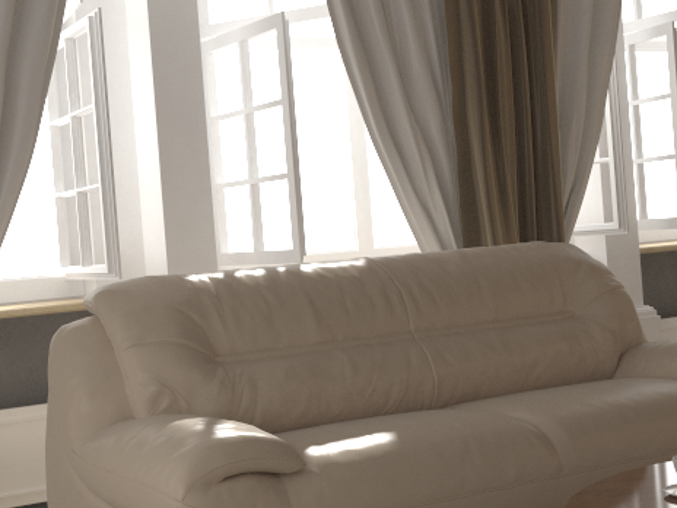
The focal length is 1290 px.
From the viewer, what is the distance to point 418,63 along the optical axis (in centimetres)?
479

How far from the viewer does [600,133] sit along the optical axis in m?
5.29

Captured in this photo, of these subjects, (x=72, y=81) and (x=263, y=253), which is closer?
(x=72, y=81)

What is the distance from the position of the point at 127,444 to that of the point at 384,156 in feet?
6.49

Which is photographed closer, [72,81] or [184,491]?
[184,491]

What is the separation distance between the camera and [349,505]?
2.97 meters

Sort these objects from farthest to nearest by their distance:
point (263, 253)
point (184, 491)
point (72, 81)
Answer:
1. point (263, 253)
2. point (72, 81)
3. point (184, 491)

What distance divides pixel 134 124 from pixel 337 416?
170 centimetres

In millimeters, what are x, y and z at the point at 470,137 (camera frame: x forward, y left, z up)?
(4843, -492, 433)

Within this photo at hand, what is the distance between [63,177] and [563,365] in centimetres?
206

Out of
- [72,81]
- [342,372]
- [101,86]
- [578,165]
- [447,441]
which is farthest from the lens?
[578,165]

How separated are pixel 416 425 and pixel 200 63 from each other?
1.98m

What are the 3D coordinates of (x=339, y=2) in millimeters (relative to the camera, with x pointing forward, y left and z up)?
(4624, -2, 901)

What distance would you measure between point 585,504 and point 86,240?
8.14 ft

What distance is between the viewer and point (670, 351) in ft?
13.2

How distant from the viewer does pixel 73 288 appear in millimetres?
4960

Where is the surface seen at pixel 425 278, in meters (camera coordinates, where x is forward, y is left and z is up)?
(3.95, -0.26, -0.07)

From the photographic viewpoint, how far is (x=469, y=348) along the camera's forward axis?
385 cm

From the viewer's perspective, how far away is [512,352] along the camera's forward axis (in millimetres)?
3915

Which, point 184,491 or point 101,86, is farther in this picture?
point 101,86

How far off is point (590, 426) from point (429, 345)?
590 millimetres

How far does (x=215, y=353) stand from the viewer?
11.5 feet

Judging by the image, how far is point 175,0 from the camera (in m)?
4.69
